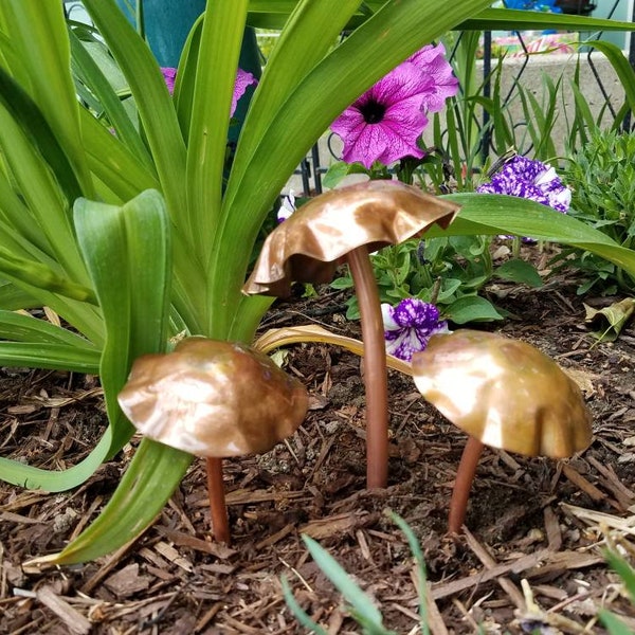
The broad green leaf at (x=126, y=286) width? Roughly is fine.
4 cm

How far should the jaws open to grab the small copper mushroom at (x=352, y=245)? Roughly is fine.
12 cm

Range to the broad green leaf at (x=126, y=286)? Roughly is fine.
59 cm

